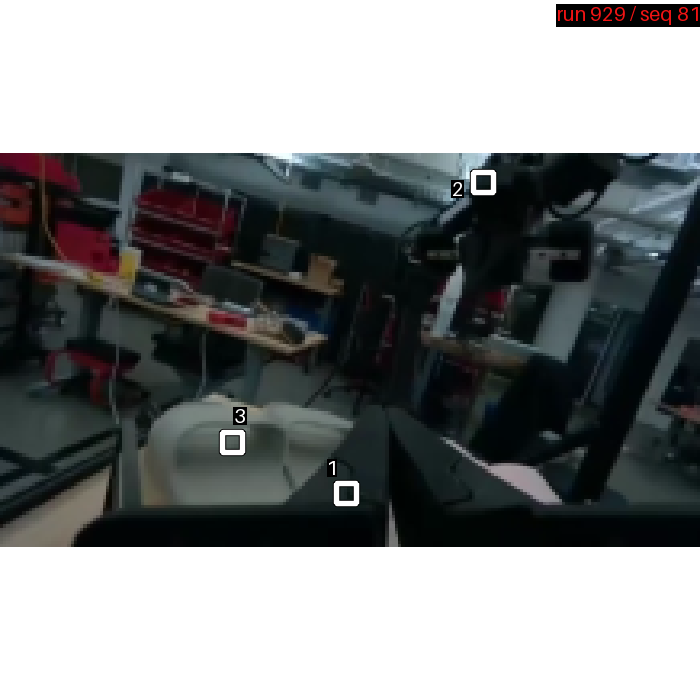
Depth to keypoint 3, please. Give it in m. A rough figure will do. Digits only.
0.3
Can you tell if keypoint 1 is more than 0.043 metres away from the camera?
Yes.
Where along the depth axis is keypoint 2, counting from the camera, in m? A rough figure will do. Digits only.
0.4
